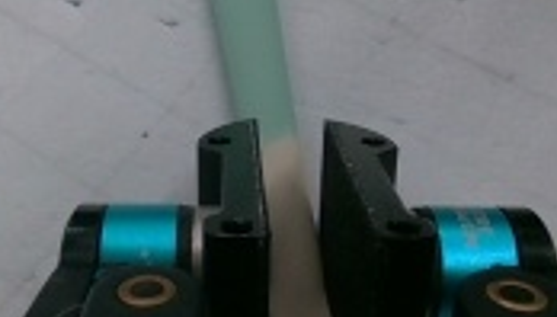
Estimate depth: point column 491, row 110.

About 5.0in.

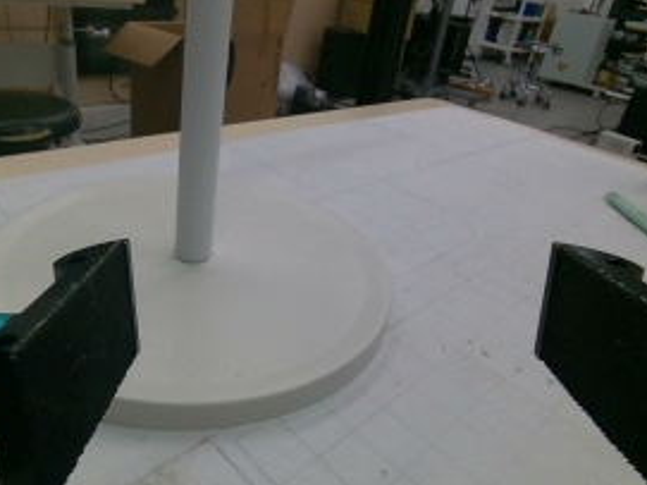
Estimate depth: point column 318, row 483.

About 6.9in.

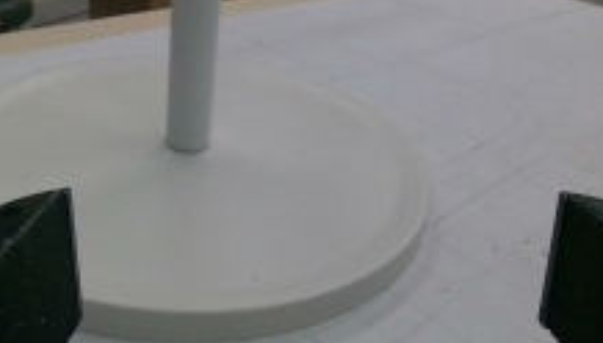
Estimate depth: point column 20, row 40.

About 14.7in.

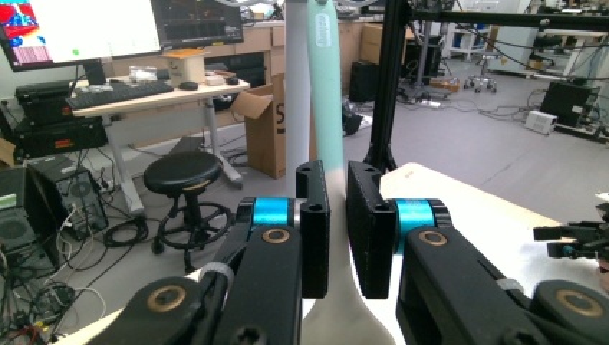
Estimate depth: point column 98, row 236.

About 60.6in.

